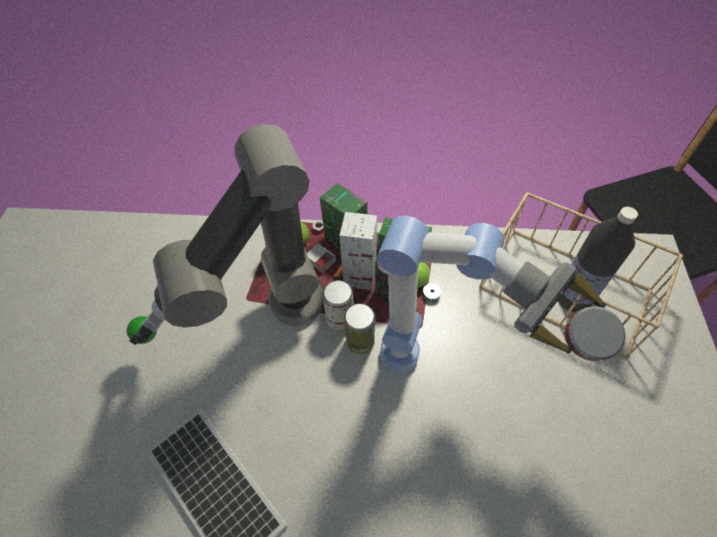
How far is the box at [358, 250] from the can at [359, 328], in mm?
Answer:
180 millimetres
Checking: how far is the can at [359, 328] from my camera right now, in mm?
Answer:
1018 millimetres
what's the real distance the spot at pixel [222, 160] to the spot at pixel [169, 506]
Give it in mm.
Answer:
1947 millimetres
